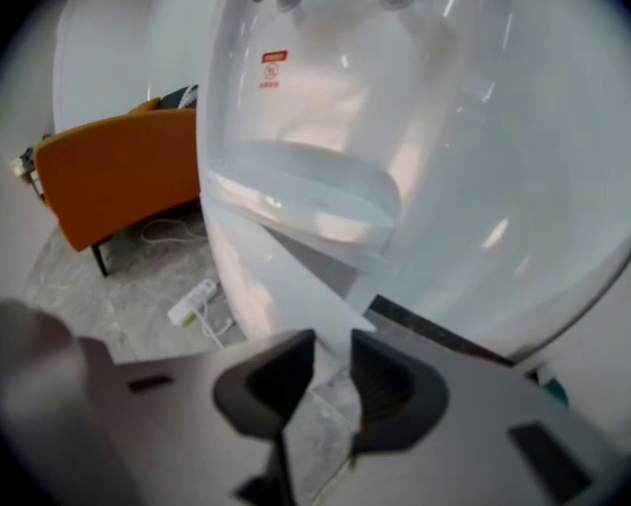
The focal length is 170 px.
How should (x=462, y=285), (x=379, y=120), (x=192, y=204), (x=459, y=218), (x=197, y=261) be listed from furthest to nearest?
1. (x=192, y=204)
2. (x=197, y=261)
3. (x=462, y=285)
4. (x=459, y=218)
5. (x=379, y=120)

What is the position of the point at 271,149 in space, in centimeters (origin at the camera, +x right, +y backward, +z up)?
(-5.1, -16.8, 11.6)

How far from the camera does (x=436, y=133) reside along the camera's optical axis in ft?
0.275

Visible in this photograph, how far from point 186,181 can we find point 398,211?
0.844 meters

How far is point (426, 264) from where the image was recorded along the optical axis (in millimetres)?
396

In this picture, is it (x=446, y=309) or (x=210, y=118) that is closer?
(x=210, y=118)

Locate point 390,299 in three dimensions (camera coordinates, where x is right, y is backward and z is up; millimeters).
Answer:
(251, -518, -156)

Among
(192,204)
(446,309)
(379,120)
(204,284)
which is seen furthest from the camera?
(192,204)

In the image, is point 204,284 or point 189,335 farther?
point 204,284

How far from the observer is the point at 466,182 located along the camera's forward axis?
0.259m

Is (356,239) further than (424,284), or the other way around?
(424,284)

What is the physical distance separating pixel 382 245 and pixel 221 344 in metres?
0.489

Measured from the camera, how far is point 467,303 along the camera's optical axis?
37.5cm

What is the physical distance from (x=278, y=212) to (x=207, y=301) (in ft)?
1.690

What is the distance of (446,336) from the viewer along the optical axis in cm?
46.9

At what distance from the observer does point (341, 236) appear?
134mm

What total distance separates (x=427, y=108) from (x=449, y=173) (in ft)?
0.172

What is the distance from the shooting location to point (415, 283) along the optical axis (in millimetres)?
441

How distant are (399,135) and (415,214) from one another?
0.220 feet

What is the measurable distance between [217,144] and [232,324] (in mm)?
469

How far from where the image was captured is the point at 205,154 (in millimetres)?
180

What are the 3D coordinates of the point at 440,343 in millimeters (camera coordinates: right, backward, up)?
(471, -496, -351)

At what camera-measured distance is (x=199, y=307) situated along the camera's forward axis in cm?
45.4
